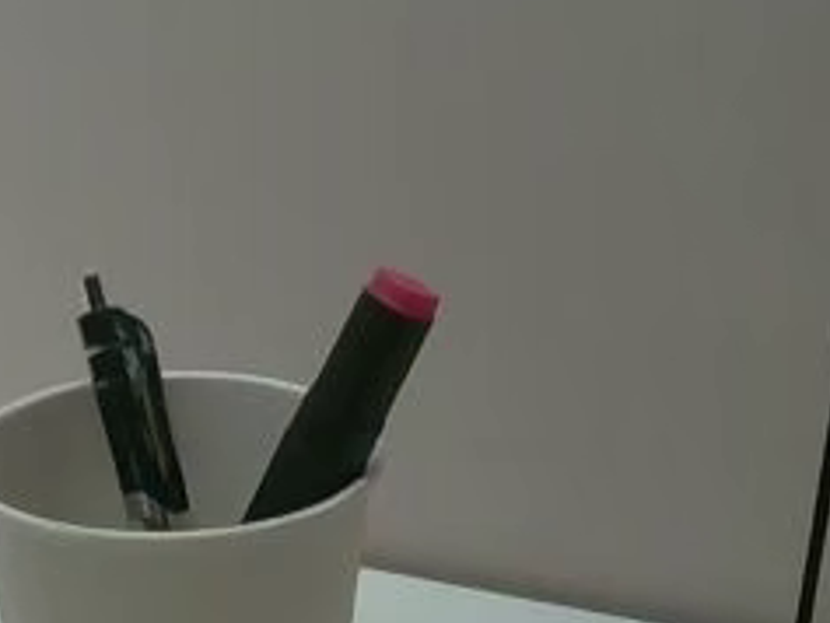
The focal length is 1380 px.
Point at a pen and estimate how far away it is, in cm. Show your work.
Pixel: (320, 460)
Opposite edges: (309, 389), (384, 426)
Span in pixels = √((384 - 309)² + (426 - 389)²) = 84 px
Actual span ≈ 1.7 cm
Depth = focal length × actual span / span in pixels = 1380 × 1.7 / 84 = 27.9 cm
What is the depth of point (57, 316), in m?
0.497
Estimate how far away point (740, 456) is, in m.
0.427
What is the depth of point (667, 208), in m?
0.406
